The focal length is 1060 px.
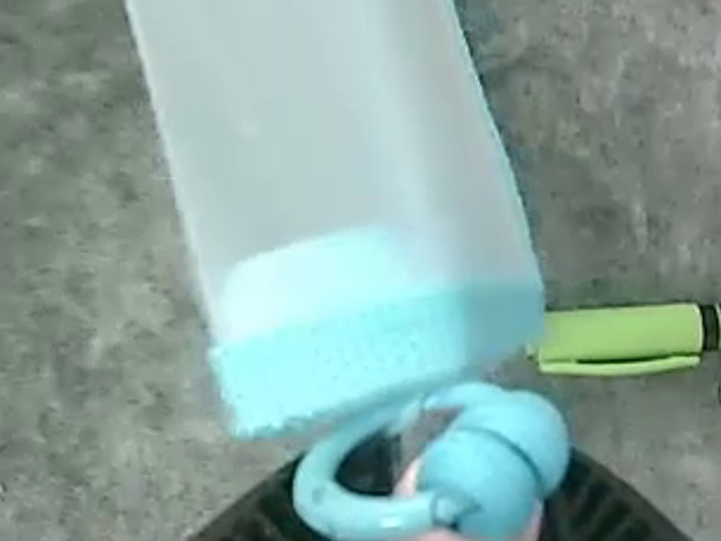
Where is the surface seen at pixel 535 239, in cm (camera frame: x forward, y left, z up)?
(25.0, -4.1, 0.7)

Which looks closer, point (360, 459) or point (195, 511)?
point (360, 459)

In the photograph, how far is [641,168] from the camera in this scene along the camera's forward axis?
0.818ft

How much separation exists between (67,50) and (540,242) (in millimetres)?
116

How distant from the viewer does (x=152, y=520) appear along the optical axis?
252 millimetres

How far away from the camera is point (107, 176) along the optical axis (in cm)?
25.4

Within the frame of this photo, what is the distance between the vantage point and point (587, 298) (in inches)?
9.81

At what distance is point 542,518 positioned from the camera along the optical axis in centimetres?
12.1

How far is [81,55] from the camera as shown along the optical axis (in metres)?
0.26

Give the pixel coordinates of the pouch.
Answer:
(303, 55)

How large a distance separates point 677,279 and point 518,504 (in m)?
0.15

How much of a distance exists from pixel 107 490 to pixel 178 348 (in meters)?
0.04

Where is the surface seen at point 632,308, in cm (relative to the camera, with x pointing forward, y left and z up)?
(24.4, -6.3, -0.9)

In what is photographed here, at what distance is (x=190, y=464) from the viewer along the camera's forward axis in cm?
25.2

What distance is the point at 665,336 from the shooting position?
0.792ft

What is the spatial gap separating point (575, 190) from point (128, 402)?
11.4cm
